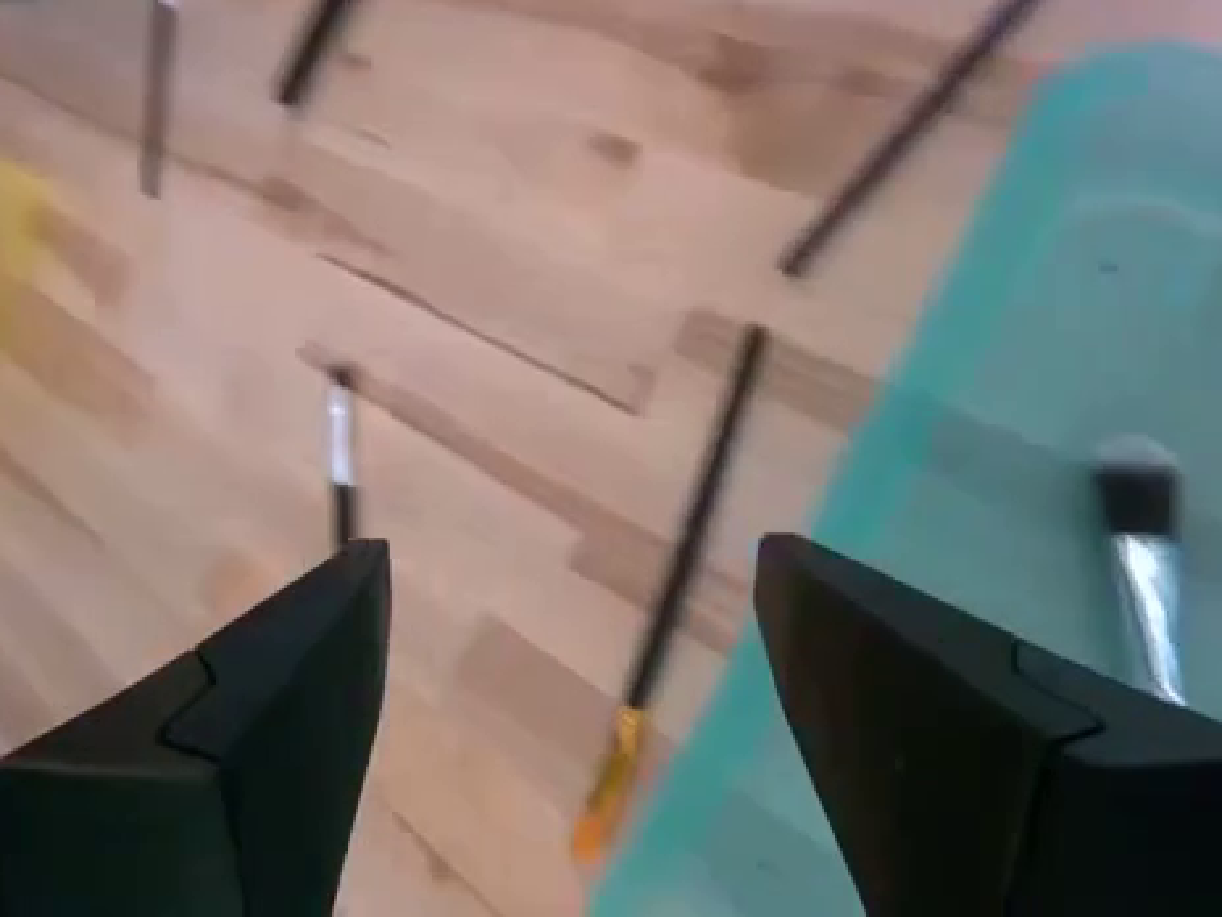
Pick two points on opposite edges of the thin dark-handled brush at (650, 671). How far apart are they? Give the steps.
Actual size ≈ 18.5 cm
Opposite edges: (587, 859), (766, 330)
Size in the image = √((766 − 587)² + (859 − 330)²) = 558 px
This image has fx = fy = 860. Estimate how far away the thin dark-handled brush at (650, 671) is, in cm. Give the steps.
Depth = focal length × actual size / size in the image = 860 × 18.5 / 558 = 28.5 cm
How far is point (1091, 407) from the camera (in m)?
0.23
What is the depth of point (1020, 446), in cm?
23.8
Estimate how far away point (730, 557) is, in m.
0.28
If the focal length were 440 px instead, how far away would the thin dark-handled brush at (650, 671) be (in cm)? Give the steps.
Depth = focal length × actual size / size in the image = 440 × 18.5 / 558 = 14.6 cm
